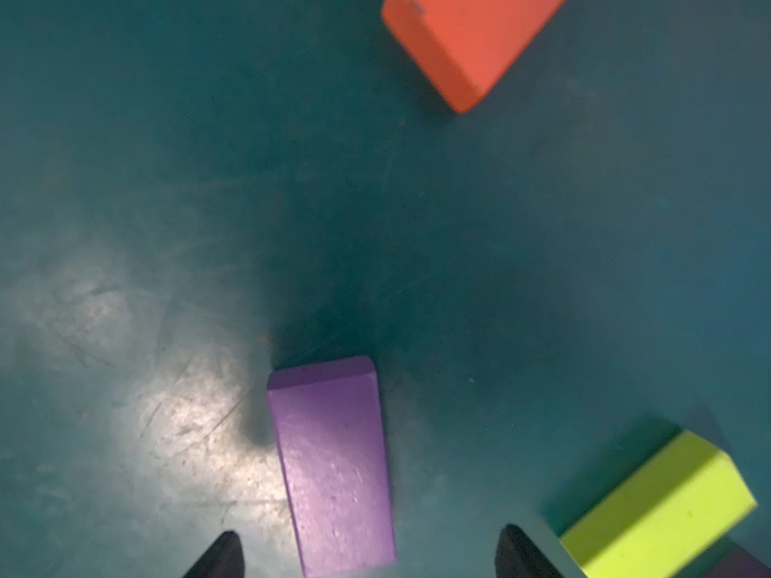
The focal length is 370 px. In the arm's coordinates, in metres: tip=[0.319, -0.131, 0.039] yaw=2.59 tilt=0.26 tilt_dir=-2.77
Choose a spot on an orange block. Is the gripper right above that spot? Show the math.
Orange block: pixel (466, 14)
Where the gripper would land: (361, 498)
Error right in the picture ≈ 0.024 m
Error up in the picture ≈ 0.112 m
Picture right, in the arm's axes = (cos(yaw), sin(yaw)) = (cos(2.59), sin(2.59)) = (-0.852, 0.524)
Picture up, in the arm's axes = (-sin(yaw), cos(yaw)) = (-0.524, -0.852)
Move = error right · picture right + error up · picture up = 0.024 · (-0.852, 0.524) + 0.112 · (-0.524, -0.852) = (-0.079, -0.083) m
Goal = tip + move = (0.319, -0.131) + (-0.079, -0.083) = (0.240, -0.214) m
Distance to move = √((-0.079)² + (-0.083)²) = 0.115 m
Lined up (within 0.02 m)? 0.115 ≥ 0.02, so no
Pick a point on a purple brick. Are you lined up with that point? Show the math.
Purple brick: pixel (321, 397)
Where the gripper would land: (361, 498)
Error right in the picture ≈ -0.010 m
Error up in the picture ≈ 0.030 m
Picture right, in the arm's axes = (cos(yaw), sin(yaw)) = (cos(2.59), sin(2.59)) = (-0.852, 0.524)
Picture up, in the arm's axes = (-sin(yaw), cos(yaw)) = (-0.524, -0.852)
Move = error right · picture right + error up · picture up = -0.010 · (-0.852, 0.524) + 0.030 · (-0.524, -0.852) = (-0.007, -0.031) m
Goal = tip + move = (0.319, -0.131) + (-0.007, -0.031) = (0.312, -0.162) m
Distance to move = √((-0.007)² + (-0.031)²) = 0.032 m
Lined up (within 0.02 m)? 0.032 ≥ 0.02, so no
